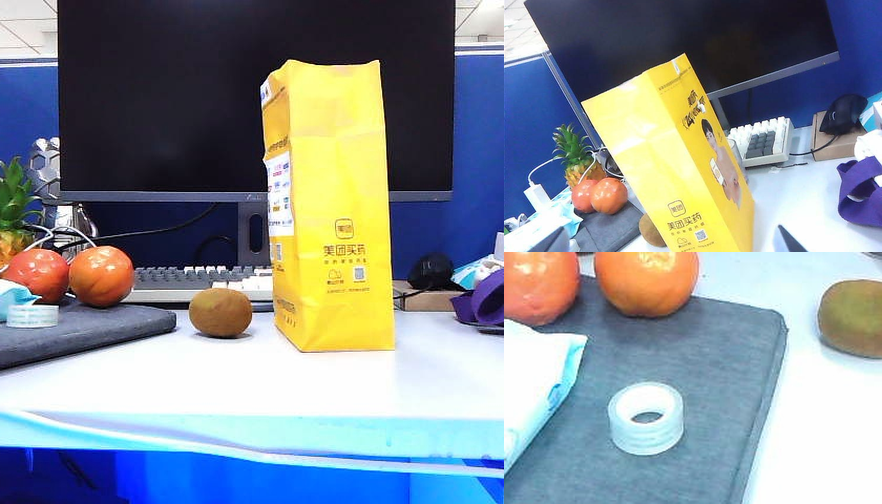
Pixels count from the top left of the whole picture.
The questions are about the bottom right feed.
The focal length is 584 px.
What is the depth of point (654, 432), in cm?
35.4
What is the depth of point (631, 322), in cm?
45.9
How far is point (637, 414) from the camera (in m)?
0.374
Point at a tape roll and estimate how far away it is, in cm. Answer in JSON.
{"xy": [646, 417], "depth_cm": 37.5}
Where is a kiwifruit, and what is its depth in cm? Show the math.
Pixel: (868, 318)
Edge pixels: (860, 357), (873, 281)
Size in the image = sqrt((873 - 860)**2 + (357 - 281)**2) = 77 px
Real size ~ 5.9 cm
Depth = focal length * real size / size in the image = 584 * 5.9 / 77 = 44.7 cm
